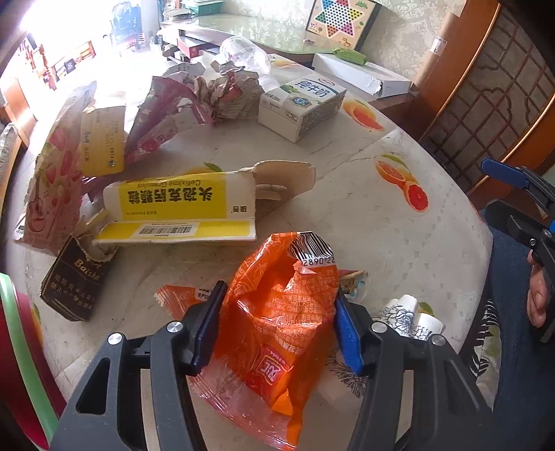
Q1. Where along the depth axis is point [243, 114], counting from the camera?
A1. ~8.0 inches

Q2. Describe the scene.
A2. A pale table is scattered with used packaging, including a crumpled orange wrapper, a yellow carton and several shiny packets. Black gripper fingers reach in from the bottom of the view, close to the orange wrapper. Another black gripper and part of a person's hand are visible at the right edge.

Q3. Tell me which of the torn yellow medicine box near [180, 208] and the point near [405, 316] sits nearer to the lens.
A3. the point near [405, 316]

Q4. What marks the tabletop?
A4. The pale tabletop has red and orange fruit-like pictures with green leaves printed on it.

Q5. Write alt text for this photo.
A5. Black gripper fingers around a crumpled orange wrapper on a table littered with empty packaging.

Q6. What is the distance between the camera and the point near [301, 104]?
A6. ~7.1 inches

